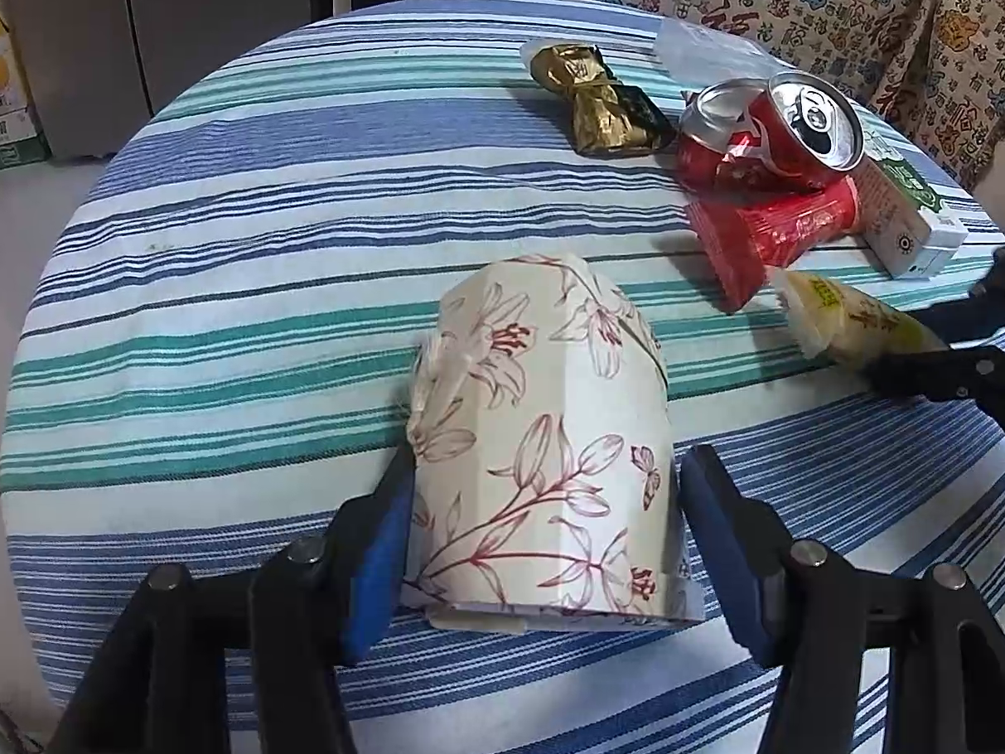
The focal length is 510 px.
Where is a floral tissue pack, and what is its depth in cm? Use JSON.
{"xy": [546, 518], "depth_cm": 8.6}
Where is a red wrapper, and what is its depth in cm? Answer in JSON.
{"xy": [753, 238], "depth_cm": 18.1}
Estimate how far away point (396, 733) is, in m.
0.080
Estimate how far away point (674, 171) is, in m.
0.239
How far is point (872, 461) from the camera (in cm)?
14.8
